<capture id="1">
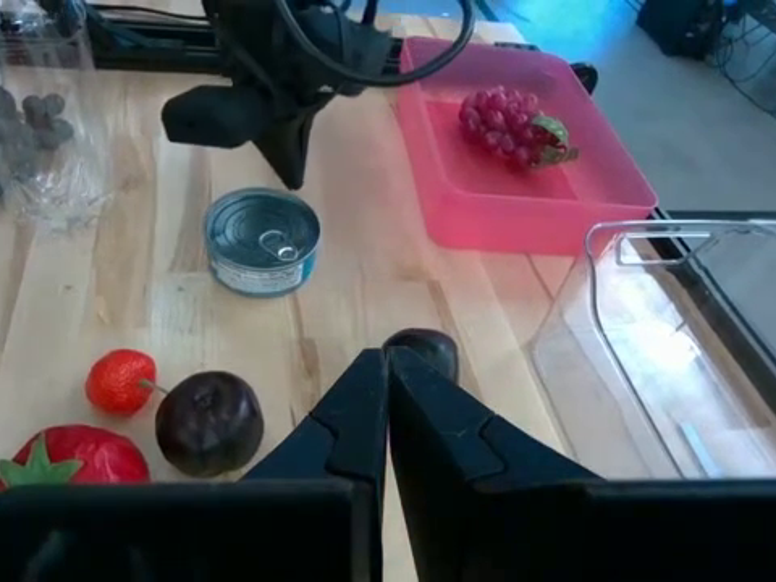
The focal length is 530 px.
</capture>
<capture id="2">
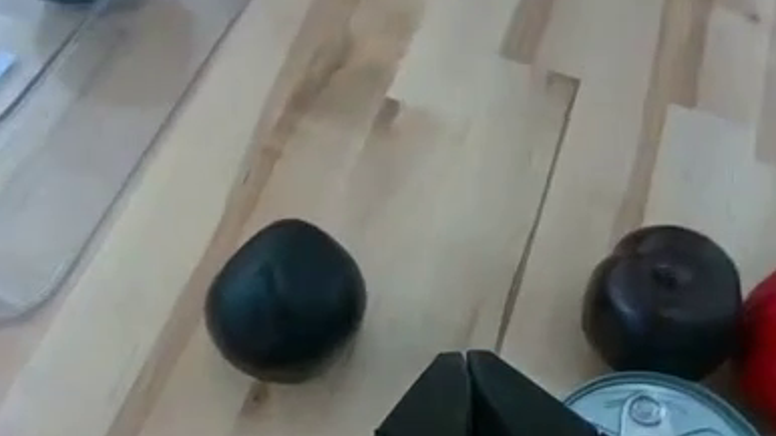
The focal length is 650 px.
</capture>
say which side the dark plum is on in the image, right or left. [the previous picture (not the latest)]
left
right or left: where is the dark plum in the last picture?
right
